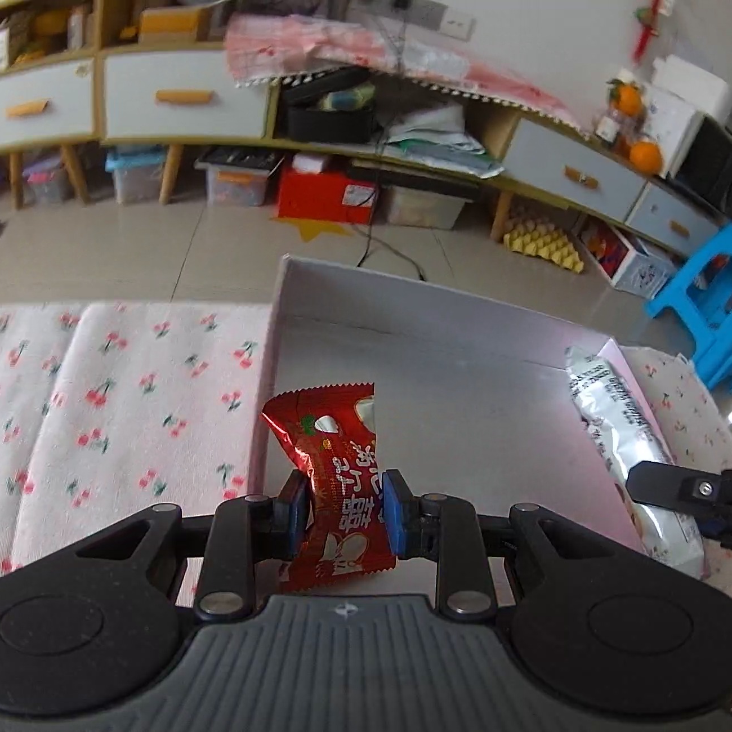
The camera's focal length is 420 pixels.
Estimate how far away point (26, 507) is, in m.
0.15
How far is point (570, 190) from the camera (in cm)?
91.6
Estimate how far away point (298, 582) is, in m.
0.13
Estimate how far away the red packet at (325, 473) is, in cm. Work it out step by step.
Real size ≈ 7.0 cm
Edges: (315, 388), (339, 578)
Apparent size = √((339 − 315)² + (578 − 388)²) = 192 px
Depth = focal length × real size ÷ apparent size = 420 × 7.0 ÷ 192 = 15.3 cm
